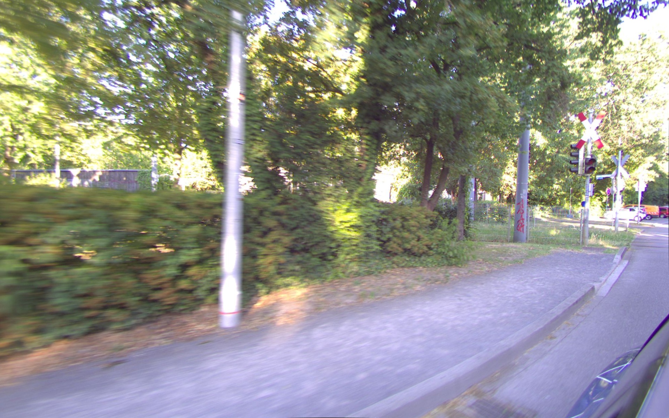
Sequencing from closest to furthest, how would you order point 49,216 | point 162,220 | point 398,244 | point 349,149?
point 49,216 < point 162,220 < point 349,149 < point 398,244

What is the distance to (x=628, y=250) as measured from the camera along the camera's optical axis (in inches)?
424

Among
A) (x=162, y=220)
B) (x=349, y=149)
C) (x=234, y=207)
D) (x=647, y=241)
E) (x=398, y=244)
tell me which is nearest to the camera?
(x=162, y=220)

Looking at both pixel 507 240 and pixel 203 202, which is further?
pixel 507 240

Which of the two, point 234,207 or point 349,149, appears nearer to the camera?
point 234,207

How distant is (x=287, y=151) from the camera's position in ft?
15.1

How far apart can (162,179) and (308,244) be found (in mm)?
2154

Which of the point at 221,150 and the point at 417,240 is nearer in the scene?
the point at 221,150

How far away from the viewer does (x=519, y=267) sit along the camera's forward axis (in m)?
7.24

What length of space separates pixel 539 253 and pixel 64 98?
11.0 m

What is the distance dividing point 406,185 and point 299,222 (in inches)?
2056

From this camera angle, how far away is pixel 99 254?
111 inches

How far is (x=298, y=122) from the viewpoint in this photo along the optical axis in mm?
5418

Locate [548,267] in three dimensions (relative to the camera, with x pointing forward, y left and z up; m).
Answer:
(7.42, -4.69, -1.29)

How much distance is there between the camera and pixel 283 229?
481 cm

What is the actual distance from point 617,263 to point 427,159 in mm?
5714

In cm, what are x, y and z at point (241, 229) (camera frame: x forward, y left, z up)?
(430, 109, -29)

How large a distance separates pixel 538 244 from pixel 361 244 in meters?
7.50

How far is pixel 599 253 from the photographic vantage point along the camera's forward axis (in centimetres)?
986

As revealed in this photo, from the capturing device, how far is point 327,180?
16.8 feet

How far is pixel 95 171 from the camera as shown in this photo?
91.8ft

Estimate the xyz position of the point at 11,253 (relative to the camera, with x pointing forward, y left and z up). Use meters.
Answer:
(2.44, 2.25, -0.33)

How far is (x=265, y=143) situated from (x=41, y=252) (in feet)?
8.68
